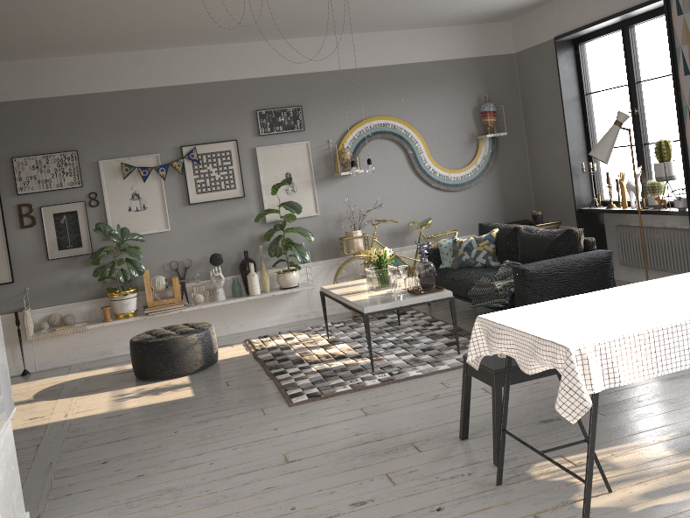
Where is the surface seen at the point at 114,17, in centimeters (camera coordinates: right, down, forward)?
(-186, -195, 622)

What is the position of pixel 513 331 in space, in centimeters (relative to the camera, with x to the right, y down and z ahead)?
(70, 30, 322)

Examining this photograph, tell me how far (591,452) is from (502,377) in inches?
37.7

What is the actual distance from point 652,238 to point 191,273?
4.61 meters

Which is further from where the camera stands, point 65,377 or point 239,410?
point 65,377

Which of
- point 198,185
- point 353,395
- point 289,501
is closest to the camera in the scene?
point 289,501

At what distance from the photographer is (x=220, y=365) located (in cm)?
687

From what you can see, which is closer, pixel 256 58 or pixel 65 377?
pixel 65 377

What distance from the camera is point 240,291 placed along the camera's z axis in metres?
8.04

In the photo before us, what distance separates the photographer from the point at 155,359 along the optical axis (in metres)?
6.59

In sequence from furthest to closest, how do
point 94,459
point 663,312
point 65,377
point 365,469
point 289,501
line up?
point 65,377
point 94,459
point 365,469
point 289,501
point 663,312

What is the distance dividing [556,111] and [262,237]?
3437mm

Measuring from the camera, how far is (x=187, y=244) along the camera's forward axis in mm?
8057

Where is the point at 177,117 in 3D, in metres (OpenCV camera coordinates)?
(-1.72, -1.45, 7.93)

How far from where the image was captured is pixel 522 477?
3.67 meters

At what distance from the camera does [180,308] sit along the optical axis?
25.6 ft

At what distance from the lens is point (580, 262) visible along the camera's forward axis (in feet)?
20.3

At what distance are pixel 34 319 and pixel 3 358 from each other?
414cm

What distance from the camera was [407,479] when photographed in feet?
12.7

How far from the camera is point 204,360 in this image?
6.73m

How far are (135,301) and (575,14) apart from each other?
17.1ft

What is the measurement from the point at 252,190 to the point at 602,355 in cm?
578

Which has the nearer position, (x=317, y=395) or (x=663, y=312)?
(x=663, y=312)
